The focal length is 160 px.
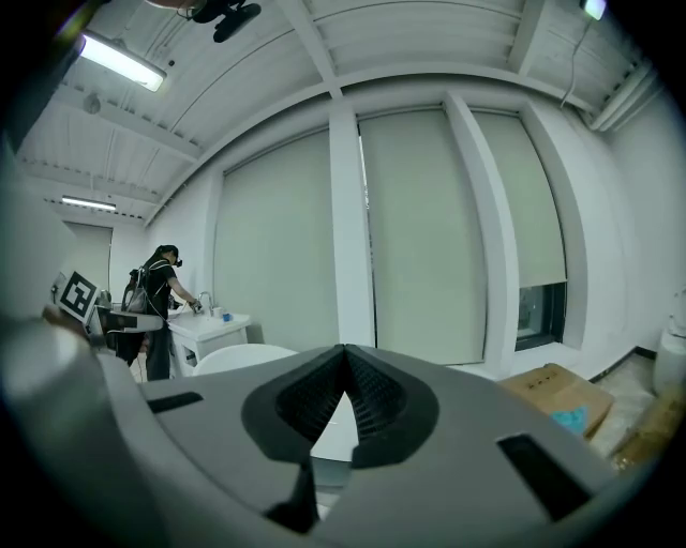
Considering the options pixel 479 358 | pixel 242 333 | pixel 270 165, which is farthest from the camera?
pixel 270 165

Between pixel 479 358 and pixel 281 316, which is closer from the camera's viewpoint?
pixel 479 358

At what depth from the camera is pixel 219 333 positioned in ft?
3.15

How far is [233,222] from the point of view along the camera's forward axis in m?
1.59

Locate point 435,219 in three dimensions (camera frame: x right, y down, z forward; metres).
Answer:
(0.641, -0.344, 1.024)

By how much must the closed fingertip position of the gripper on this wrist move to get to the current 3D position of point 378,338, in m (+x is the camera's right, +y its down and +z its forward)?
(0.262, 0.467, 1.022)

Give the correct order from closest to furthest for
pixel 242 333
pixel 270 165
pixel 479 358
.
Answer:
pixel 479 358 → pixel 242 333 → pixel 270 165

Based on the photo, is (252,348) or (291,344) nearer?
(252,348)

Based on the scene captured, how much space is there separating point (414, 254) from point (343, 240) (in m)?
0.50

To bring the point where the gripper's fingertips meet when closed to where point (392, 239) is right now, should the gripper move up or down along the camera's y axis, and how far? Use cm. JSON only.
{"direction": "up", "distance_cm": 26.4}

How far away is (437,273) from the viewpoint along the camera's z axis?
1020 mm

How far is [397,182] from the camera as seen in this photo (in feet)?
3.62

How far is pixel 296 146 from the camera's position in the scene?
137.3 centimetres

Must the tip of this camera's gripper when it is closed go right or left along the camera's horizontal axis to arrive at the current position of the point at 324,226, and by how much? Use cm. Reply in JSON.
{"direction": "left", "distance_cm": 15.3}

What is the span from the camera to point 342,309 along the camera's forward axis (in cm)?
102.6

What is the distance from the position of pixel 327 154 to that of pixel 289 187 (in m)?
0.46

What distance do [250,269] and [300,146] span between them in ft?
4.37

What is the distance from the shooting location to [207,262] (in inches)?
61.37

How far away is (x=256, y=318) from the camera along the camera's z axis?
4.703ft

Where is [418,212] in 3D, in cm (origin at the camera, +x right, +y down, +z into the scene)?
(52.8, -40.2, 106.0)

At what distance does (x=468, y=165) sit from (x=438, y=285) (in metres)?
0.94

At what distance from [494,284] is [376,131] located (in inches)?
59.76

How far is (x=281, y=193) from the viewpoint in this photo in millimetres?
1394

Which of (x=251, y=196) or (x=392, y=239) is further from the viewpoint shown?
(x=251, y=196)

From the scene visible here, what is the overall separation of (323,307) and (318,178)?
1092 millimetres

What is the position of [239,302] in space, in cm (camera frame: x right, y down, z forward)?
(-110.3, 35.5, 151.2)

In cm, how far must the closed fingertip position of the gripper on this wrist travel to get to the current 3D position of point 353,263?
91.7
